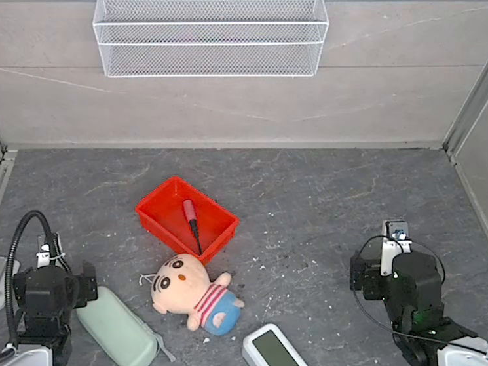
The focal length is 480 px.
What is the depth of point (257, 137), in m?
1.254
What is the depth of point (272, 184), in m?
1.163
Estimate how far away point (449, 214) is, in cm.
111.3
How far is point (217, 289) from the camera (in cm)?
90.5
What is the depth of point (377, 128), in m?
1.246
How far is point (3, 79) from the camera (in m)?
1.110
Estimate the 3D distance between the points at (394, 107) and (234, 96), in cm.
39.7
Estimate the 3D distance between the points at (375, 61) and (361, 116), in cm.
16.0
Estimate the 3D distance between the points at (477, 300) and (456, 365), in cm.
44.0
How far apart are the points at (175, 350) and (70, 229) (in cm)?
37.1
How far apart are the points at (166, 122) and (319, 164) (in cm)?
40.1
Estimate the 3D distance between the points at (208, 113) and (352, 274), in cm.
55.7
